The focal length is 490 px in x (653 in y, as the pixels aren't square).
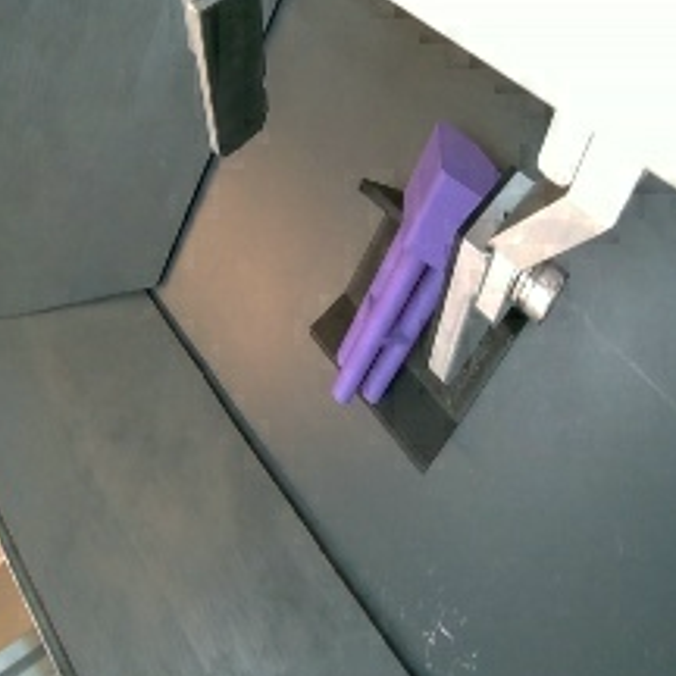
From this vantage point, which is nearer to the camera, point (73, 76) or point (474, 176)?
point (474, 176)

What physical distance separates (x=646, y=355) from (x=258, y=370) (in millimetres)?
306

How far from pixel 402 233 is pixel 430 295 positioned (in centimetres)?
4.3

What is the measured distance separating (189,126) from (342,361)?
0.735ft

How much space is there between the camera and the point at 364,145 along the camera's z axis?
0.393 metres

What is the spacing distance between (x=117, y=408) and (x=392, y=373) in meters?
0.280

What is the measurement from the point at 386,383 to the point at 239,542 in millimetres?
183

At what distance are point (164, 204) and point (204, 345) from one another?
0.366 feet

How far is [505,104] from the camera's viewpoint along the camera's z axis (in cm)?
34.4

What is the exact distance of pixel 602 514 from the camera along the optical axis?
342 mm

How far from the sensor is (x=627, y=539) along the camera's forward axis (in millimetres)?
337

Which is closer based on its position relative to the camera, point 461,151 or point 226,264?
point 461,151

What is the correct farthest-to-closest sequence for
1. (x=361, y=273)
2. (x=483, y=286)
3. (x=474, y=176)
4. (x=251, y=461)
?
1. (x=251, y=461)
2. (x=361, y=273)
3. (x=474, y=176)
4. (x=483, y=286)

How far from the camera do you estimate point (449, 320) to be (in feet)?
0.434

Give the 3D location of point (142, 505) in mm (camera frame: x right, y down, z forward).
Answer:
(-177, 114, 435)

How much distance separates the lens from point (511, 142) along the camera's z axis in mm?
345

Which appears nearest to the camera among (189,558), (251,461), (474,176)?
(474,176)

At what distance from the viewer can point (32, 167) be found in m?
0.432

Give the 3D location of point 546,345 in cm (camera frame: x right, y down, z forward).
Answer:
(14.4, 0.4, 34.7)

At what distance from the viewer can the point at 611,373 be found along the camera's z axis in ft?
1.088

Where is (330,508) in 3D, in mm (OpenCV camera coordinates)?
(-7, 114, 438)

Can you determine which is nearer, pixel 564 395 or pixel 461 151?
pixel 461 151

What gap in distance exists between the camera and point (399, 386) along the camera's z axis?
1.242ft
